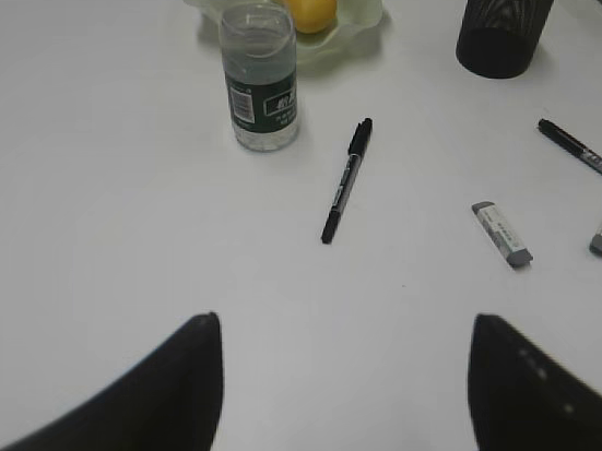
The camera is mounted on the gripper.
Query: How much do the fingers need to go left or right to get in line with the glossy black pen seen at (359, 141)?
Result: right 2.0 cm
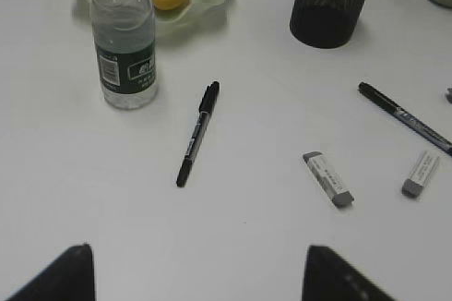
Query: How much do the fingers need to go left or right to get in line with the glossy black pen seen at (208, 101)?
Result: right 1.8 cm
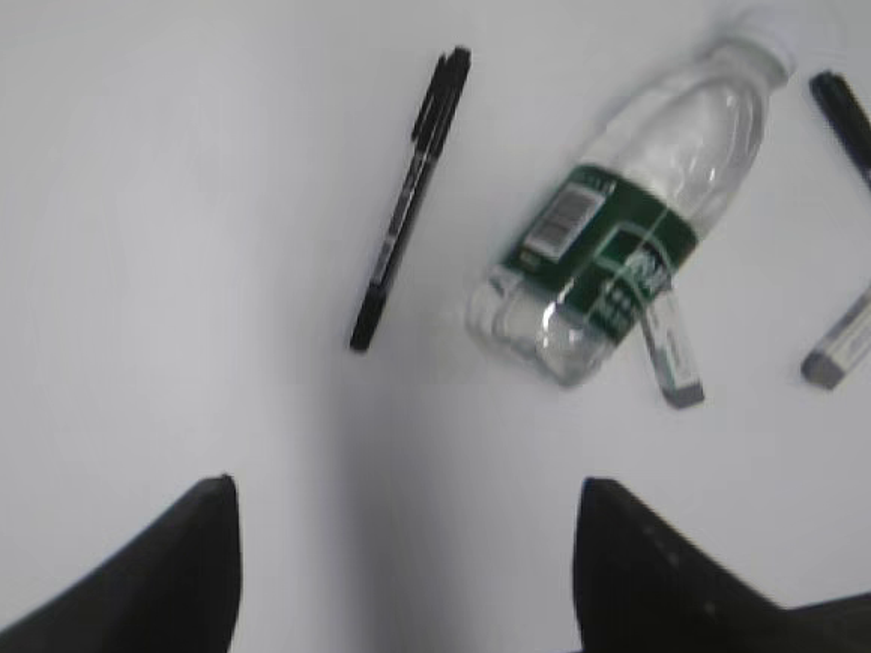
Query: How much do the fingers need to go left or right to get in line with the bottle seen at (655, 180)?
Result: right 9.4 cm
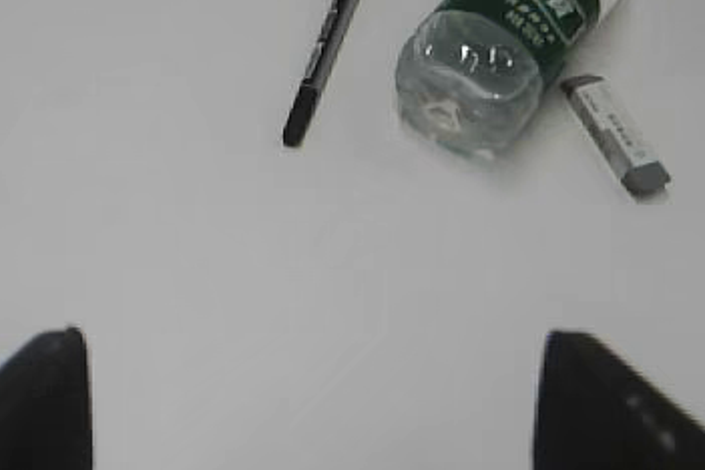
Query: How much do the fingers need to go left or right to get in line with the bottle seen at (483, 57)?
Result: right 7.2 cm
